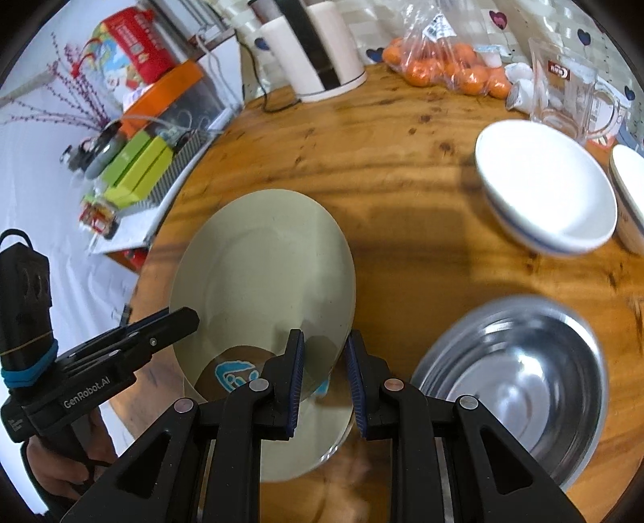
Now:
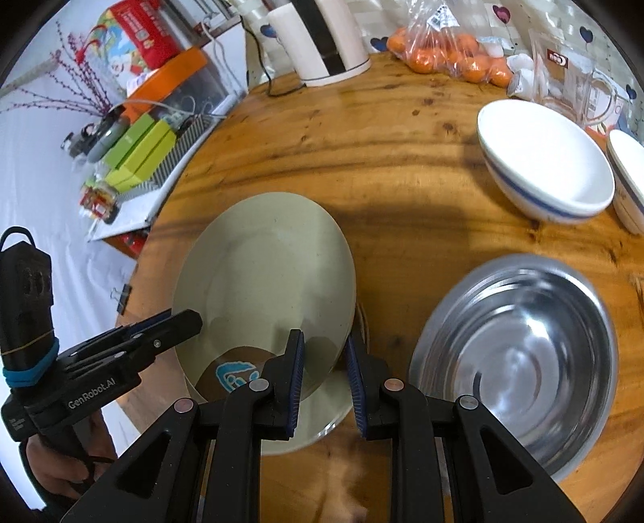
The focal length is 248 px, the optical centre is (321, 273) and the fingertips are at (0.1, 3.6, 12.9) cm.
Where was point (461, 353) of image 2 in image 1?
[455, 386]
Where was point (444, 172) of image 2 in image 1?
[440, 199]
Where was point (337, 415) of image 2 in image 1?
[339, 437]
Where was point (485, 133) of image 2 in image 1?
[483, 163]
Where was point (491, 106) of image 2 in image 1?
[490, 130]
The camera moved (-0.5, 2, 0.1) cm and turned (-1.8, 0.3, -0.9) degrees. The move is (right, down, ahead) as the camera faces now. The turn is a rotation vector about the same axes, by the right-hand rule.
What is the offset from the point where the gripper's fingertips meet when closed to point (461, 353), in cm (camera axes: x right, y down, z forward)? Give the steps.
Same point in image 1: (455, 386)
Lens distortion: too large to triangulate
Depth ≈ 12.1 cm
Right of the camera ≈ 8.1 cm
Down from the camera ≈ 4.6 cm
Offset = (right, down, depth) - fingertips = (8.1, 4.6, 12.1) - (0.1, 3.6, 12.9) = (8.0, 1.0, -0.8) cm
Is that point where the fingertips would close? no
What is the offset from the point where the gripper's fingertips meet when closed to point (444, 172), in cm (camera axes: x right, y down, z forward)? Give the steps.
Same point in image 1: (440, 199)
Lens distortion: too large to triangulate
Depth ≈ 18.3 cm
Right of the camera ≈ 10.6 cm
Down from the camera ≈ -8.7 cm
Offset = (right, down, depth) - fingertips = (10.6, -8.7, 18.3) - (0.1, 3.6, 12.9) = (10.5, -12.3, 5.4) cm
Is that point where the fingertips would close? no
